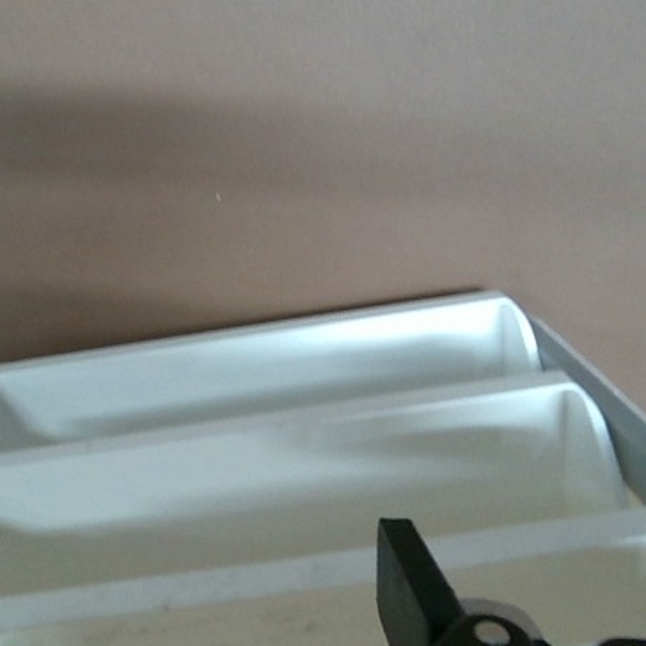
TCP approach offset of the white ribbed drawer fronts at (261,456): 3 in
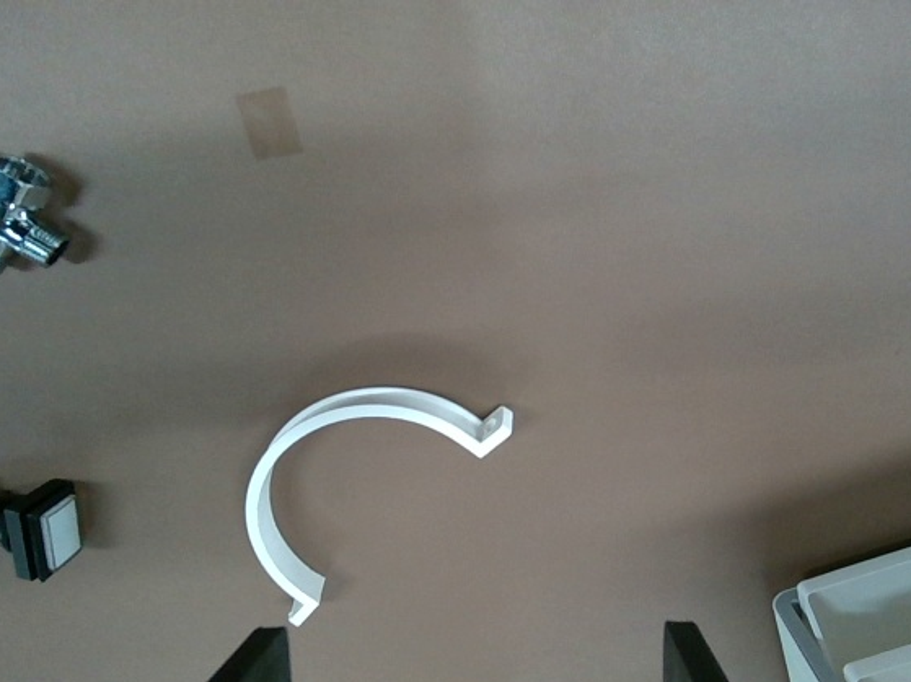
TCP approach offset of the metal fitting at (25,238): 6 in
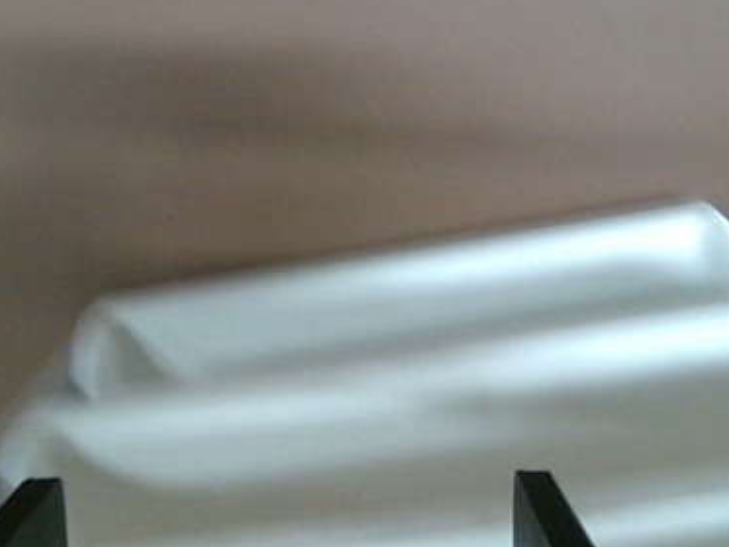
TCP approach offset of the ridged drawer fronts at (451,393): 3 in
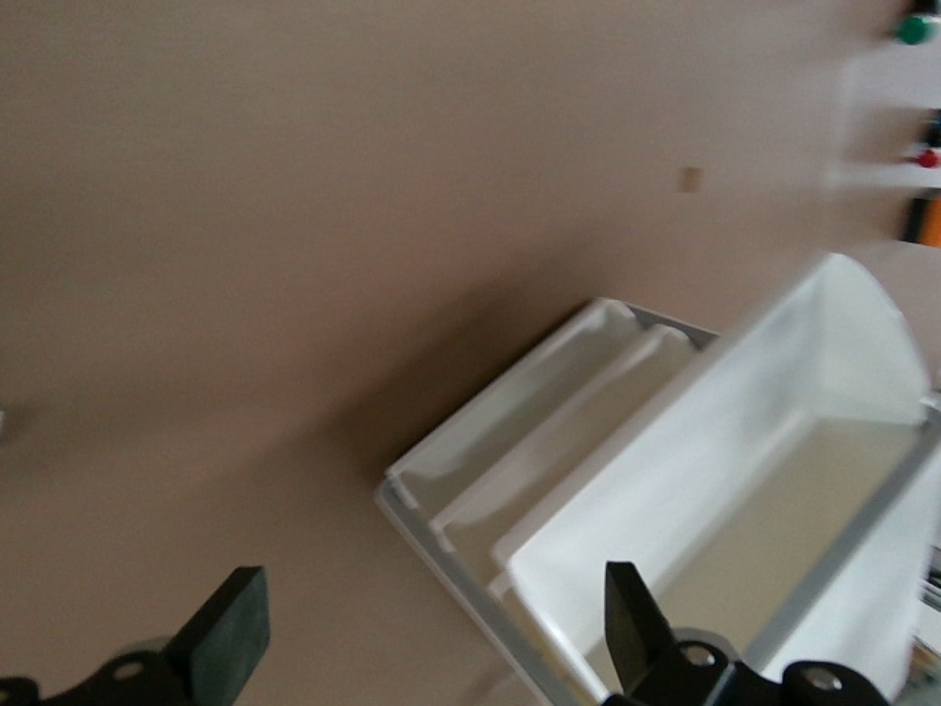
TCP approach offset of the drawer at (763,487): 8 in
